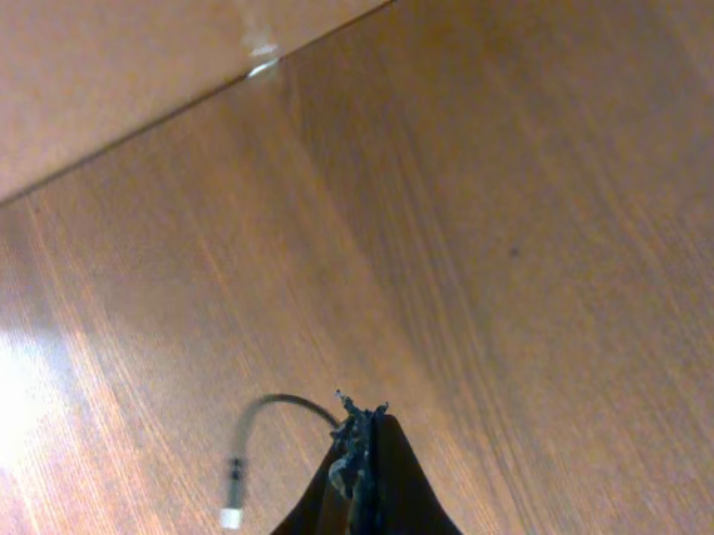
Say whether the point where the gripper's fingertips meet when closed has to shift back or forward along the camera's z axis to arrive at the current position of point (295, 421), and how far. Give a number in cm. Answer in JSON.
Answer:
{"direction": "forward", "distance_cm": 24.2}

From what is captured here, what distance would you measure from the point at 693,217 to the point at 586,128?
9.9cm

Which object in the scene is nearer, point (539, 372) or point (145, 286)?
point (539, 372)

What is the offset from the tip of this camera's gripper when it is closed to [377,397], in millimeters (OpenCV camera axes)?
(10, 56, 240)

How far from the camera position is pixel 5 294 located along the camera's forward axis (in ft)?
1.197

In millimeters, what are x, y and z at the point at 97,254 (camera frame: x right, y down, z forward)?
(-190, -9, 362)

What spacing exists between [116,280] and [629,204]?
37.5 centimetres

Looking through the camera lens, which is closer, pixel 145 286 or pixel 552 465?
pixel 552 465

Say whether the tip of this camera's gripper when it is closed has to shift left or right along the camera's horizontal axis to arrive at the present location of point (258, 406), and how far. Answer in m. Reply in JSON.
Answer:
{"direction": "left", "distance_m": 0.073}

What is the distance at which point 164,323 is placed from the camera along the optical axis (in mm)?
353

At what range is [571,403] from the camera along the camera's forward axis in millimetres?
323

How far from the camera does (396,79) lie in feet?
1.177

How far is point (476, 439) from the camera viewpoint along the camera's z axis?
326mm

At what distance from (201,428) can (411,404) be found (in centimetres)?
14.7

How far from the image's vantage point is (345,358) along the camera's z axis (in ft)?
1.113

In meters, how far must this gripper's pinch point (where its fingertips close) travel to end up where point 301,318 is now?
0.253

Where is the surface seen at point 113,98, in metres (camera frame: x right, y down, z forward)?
(-0.160, -0.112, 0.326)

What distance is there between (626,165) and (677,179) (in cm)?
3.7

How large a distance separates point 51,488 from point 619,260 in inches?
16.97

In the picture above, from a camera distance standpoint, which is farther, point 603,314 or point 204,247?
point 204,247

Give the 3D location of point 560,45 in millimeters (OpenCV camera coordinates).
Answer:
(152, -167, 352)

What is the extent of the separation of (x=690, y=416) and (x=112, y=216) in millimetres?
435

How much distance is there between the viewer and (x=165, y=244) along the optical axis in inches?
14.13

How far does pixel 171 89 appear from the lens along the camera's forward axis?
1.135ft

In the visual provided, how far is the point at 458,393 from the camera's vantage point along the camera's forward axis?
330mm
